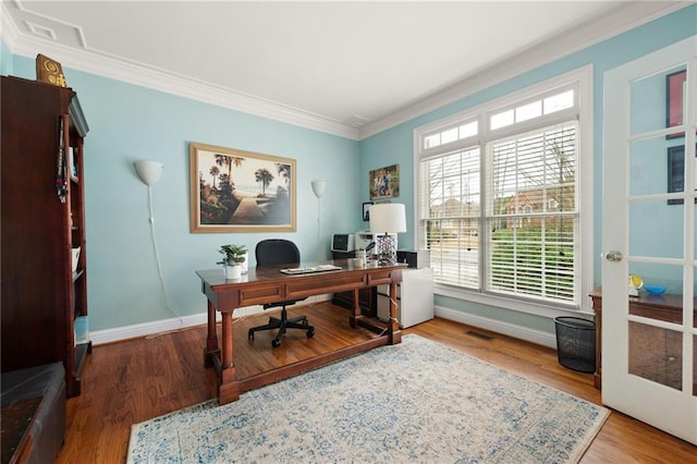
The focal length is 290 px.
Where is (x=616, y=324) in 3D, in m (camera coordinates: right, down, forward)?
(1.61, 0.55, 1.72)

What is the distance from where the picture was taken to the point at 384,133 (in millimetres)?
4312

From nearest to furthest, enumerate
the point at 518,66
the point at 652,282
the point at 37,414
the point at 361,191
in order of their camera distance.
the point at 37,414
the point at 652,282
the point at 518,66
the point at 361,191

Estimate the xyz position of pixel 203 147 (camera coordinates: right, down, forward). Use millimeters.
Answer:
(-1668, -968, 3275)

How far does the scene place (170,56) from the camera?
2.69 m

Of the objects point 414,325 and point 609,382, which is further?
point 414,325

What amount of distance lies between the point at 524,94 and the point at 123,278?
437cm

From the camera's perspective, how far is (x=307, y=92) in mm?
3443

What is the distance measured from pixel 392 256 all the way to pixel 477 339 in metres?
1.17

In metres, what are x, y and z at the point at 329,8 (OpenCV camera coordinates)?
(-0.14, -1.66, 2.12)

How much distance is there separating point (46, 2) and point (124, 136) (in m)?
1.07

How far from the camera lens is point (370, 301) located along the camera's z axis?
11.7ft

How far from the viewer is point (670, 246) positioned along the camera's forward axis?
5.14 feet

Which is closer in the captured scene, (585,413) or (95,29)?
(585,413)

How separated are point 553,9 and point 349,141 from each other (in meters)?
2.96

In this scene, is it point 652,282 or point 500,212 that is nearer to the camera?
point 652,282

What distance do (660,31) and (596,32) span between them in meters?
0.39

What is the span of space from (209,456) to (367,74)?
3.36 meters

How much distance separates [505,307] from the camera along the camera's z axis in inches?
115

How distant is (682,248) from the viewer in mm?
1514

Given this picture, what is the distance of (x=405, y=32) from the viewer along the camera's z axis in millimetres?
2383

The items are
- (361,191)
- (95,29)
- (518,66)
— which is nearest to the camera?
(95,29)

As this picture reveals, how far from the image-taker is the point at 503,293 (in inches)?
116
